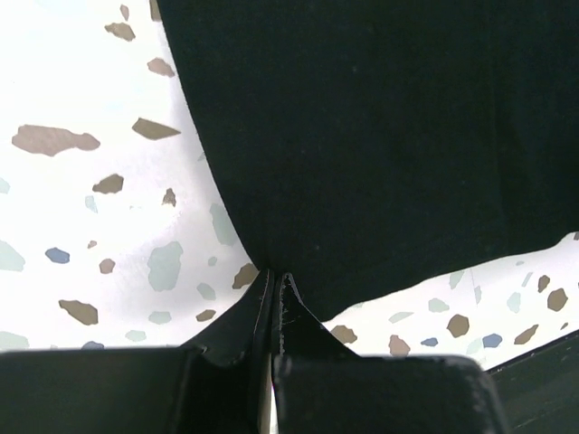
(1) What is the true 3D distance from the spot at pixel (127, 325) to the spot at pixel (80, 281)?
(A) 6.7 in
(B) 1.2 in
(C) 2.2 in
(D) 3.8 in
Solution: B
(2) Camera distance of the spot at pixel (127, 325)?
(A) 3.7 in
(B) 6.9 in
(C) 2.0 in
Solution: B
(3) Give me the difference in range between the spot at pixel (537, 334) and the spot at pixel (80, 281), the first being farther.
(A) 2.9 in
(B) 0.9 in
(C) 5.2 in
(D) 1.6 in
Solution: A
(4) How far is the spot at pixel (256, 123) from where the picture was taken?
(A) 9.2 in
(B) 14.5 in
(C) 3.7 in
(D) 5.8 in
Solution: D
(5) How far away from the viewer does the spot at pixel (186, 193) sit?
(A) 3.0 in
(B) 12.9 in
(C) 6.2 in
Solution: C
(6) distance from the spot at pixel (186, 193) to the spot at pixel (256, 123)?
(A) 1.7 in
(B) 3.0 in
Solution: A
